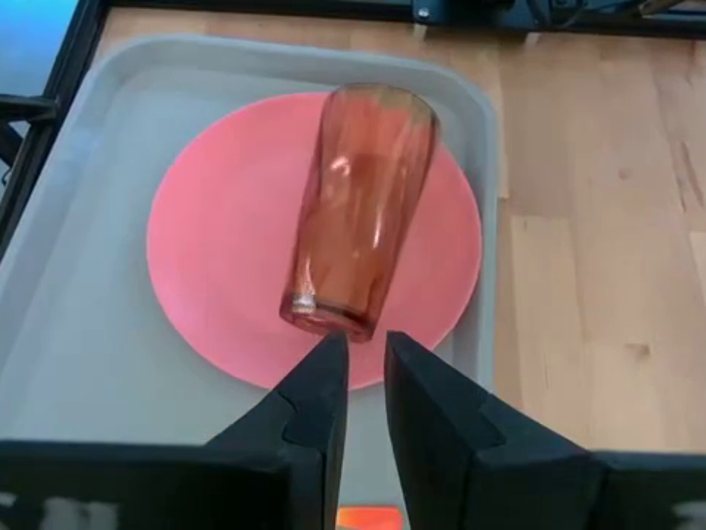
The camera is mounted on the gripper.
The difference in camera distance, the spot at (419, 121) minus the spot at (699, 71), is -5.0in.
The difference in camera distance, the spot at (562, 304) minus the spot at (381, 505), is 2.6in.
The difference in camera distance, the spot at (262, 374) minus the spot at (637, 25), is -6.2in.
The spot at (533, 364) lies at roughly 13.7in from the camera.
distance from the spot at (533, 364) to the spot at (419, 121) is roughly 7.5in
